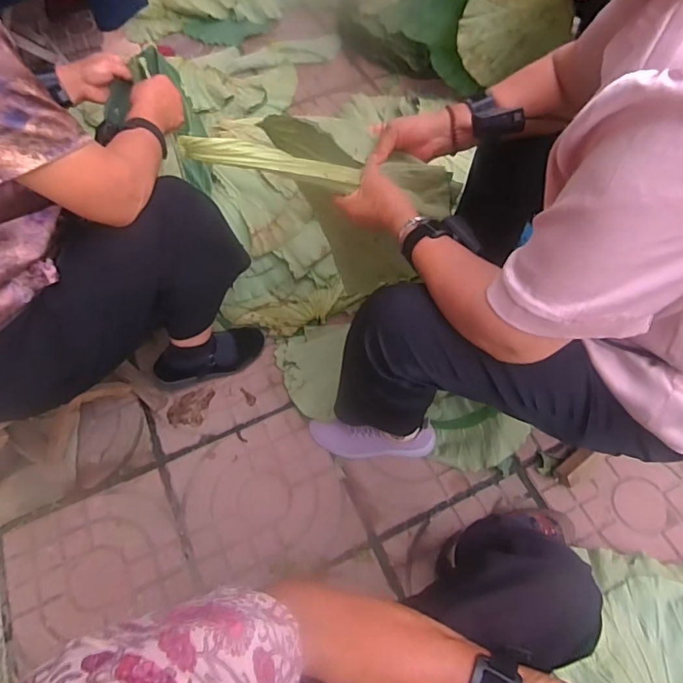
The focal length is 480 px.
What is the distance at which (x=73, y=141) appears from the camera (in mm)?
546

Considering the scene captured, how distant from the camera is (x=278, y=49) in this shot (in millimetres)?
1615

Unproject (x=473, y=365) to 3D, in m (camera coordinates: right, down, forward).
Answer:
(0.151, 0.028, 0.554)

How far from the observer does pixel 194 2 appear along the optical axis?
1.75m

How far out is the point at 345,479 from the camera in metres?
0.90

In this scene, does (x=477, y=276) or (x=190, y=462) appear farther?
(x=190, y=462)

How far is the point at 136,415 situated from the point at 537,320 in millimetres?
801

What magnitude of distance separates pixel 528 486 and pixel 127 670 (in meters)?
0.83

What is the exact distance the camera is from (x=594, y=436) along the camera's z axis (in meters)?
0.57

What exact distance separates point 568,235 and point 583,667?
62.7cm

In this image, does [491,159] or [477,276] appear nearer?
[477,276]

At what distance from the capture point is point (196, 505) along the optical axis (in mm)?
882

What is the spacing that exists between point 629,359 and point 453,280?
0.676 ft

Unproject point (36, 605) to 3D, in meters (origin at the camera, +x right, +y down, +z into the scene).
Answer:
(-0.496, 0.428, 0.786)

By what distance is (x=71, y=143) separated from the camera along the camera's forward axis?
545 mm

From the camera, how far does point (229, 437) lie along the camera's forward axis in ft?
3.12

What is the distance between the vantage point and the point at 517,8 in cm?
113.9

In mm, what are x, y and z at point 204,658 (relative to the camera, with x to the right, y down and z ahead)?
(-69, 159, 243)

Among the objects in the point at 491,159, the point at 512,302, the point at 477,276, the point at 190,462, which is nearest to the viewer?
the point at 512,302

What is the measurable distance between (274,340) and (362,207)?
1.610 ft

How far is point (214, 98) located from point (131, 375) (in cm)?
92.6

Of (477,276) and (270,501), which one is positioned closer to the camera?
(477,276)

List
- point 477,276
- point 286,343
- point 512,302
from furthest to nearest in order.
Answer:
point 286,343
point 477,276
point 512,302
